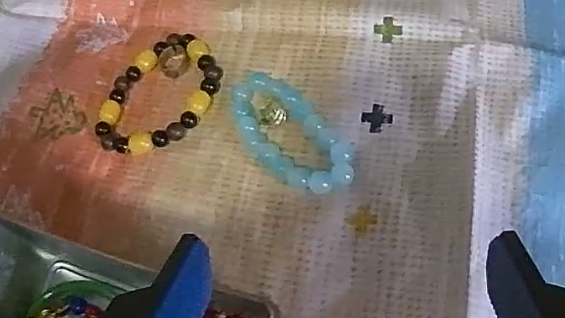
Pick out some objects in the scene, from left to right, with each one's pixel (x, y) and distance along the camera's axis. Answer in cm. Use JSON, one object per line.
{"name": "yellow black bead bracelet", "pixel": [175, 55], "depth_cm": 30.0}
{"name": "light blue bead bracelet", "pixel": [258, 97], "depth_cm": 28.0}

